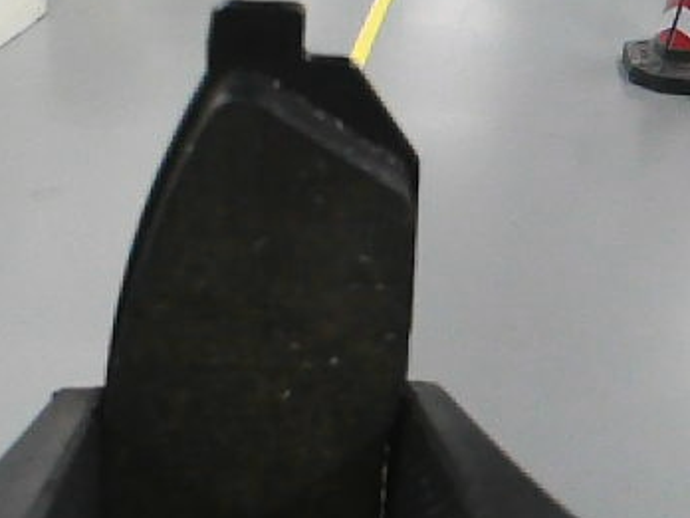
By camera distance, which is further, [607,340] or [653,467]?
[607,340]

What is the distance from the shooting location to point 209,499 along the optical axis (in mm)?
120

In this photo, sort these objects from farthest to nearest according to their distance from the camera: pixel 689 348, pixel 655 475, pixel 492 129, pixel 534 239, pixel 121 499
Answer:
pixel 492 129 > pixel 534 239 > pixel 689 348 > pixel 655 475 > pixel 121 499

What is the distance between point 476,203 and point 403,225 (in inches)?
90.70

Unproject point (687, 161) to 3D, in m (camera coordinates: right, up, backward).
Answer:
(0.883, 0.256, -2.663)

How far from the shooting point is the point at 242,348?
117 millimetres

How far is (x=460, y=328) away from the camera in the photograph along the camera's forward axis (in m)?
1.960

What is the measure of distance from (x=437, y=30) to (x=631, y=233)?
1.423m

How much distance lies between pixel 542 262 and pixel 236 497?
6.930 ft

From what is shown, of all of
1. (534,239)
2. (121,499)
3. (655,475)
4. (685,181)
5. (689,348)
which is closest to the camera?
(121,499)

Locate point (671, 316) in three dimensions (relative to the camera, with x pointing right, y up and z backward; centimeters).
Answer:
(64.1, -11.2, -204.1)

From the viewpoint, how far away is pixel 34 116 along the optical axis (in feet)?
8.880

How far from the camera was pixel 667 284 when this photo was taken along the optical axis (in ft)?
7.021

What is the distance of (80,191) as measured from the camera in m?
2.336

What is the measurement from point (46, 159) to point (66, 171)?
0.300 feet

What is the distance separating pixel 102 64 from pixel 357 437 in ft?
10.256

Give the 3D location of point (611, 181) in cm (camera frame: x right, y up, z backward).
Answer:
(66.2, 19.6, -253.9)

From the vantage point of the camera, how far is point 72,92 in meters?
2.874

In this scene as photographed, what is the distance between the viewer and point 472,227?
2.304 m

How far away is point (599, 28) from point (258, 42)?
3.659 metres

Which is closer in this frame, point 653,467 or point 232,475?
point 232,475

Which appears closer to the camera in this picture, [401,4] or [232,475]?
[232,475]

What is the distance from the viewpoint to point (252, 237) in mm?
118
